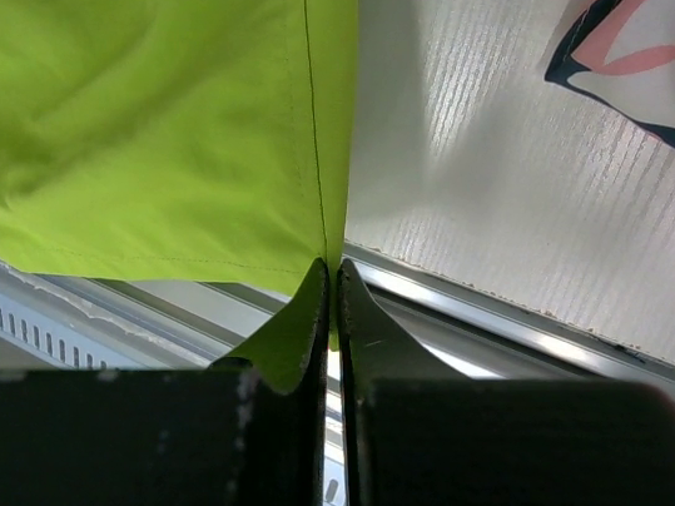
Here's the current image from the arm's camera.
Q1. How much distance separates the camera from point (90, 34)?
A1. Its depth is about 0.221 m.

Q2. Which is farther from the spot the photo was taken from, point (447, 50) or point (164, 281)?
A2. Point (164, 281) is further.

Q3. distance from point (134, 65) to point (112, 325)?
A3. ~0.152 m

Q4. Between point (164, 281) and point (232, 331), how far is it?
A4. Estimated: 0.045 m.

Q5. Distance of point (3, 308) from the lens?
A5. 0.324 m.

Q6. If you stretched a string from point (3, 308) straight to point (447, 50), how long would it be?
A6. Just about 0.329 m.

